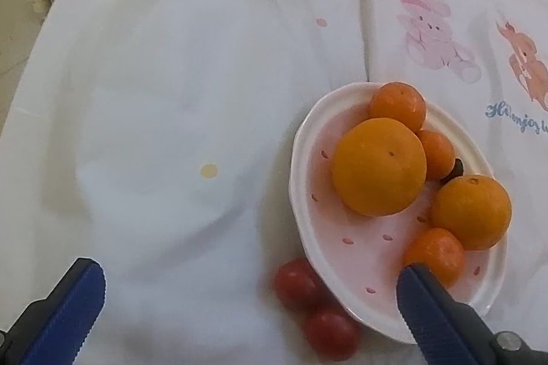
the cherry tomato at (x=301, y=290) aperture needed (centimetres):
2.5
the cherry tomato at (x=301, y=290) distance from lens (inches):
7.5
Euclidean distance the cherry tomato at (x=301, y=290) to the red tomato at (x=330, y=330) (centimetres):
2.8
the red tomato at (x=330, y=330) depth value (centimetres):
18.0
